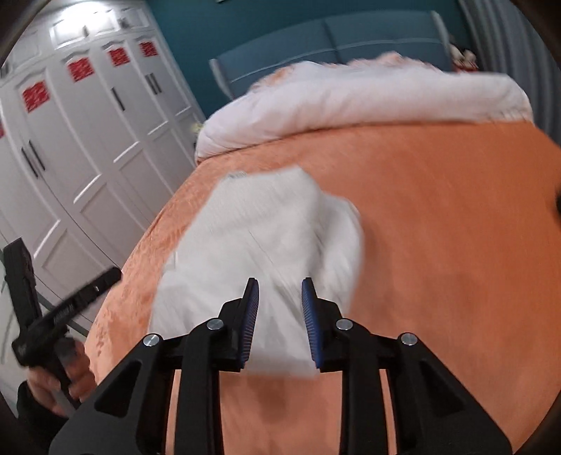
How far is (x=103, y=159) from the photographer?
41.02 inches

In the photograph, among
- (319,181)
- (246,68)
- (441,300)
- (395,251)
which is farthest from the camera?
(246,68)

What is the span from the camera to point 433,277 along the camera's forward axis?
24.8 cm

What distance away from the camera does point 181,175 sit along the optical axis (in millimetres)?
1766

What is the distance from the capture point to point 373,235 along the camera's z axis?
342 mm

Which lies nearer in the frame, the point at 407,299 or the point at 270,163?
the point at 407,299

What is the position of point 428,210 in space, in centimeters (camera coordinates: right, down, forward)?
(27.0, -3.8, 32.9)

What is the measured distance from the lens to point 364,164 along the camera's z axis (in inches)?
19.66

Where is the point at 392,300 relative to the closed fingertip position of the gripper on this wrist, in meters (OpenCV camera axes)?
(0.150, 0.058, 0.125)

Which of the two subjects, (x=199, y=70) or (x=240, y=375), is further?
(x=199, y=70)

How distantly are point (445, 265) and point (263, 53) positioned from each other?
1.797 metres

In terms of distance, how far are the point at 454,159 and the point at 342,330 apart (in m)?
0.563

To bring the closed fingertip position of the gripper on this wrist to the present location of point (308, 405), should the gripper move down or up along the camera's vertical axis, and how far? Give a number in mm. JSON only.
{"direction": "down", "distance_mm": 173}

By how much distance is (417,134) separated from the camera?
52.4 cm

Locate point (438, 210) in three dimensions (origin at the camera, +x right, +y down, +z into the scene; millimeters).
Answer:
(289, -37, 318)

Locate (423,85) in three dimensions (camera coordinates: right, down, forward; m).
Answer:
(0.505, -0.515, 0.506)

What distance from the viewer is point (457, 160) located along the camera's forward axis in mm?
386

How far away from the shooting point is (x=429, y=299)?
0.231 m

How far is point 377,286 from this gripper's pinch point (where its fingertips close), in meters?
0.205

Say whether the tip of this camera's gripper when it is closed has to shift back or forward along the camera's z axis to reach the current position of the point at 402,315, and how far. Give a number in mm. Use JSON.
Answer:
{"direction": "forward", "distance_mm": 106}

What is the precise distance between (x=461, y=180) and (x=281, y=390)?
0.518 meters

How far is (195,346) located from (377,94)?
82.4 centimetres

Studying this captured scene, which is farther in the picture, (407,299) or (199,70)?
(199,70)

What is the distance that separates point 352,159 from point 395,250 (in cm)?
32.2

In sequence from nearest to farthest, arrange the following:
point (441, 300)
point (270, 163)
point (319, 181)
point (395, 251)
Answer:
1. point (441, 300)
2. point (395, 251)
3. point (319, 181)
4. point (270, 163)

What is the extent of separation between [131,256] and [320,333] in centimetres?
74.0

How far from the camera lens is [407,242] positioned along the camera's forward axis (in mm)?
306
